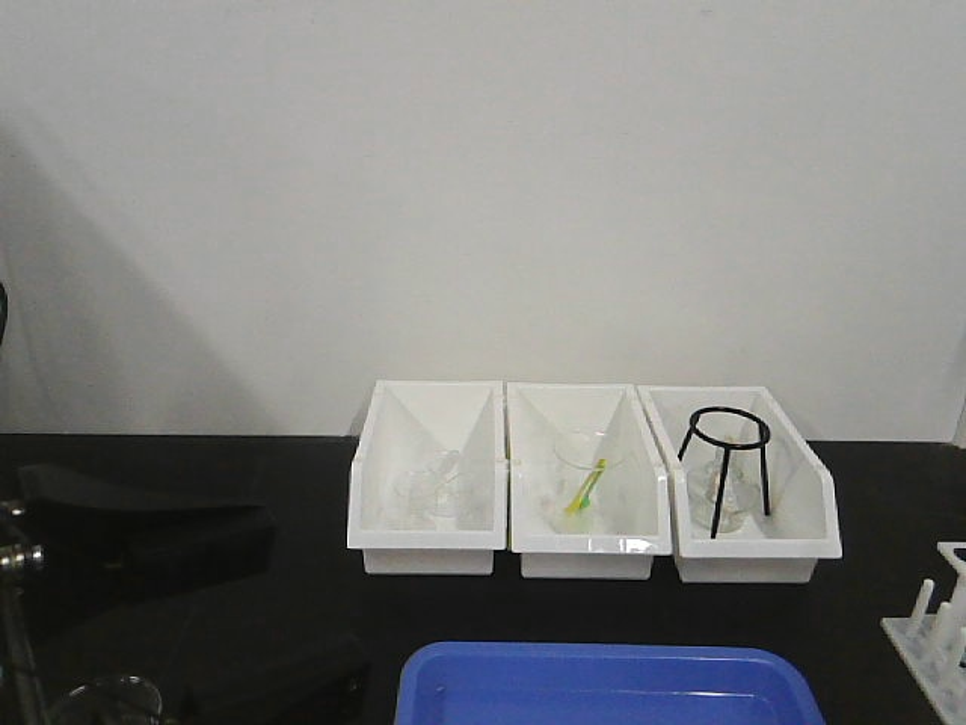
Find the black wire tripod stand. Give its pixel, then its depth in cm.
(692, 431), 89.6 cm
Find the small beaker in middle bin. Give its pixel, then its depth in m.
(575, 453), 0.905 m
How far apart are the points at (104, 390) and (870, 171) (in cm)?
98.8
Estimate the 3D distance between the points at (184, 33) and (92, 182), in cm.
20.6
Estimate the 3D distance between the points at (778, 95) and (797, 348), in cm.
31.3
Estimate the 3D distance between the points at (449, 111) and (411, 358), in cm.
30.9
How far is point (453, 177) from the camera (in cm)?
86.1
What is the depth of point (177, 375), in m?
0.975
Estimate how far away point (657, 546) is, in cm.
71.6
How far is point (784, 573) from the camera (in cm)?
74.5
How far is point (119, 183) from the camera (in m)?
0.872
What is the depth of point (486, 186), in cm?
86.7
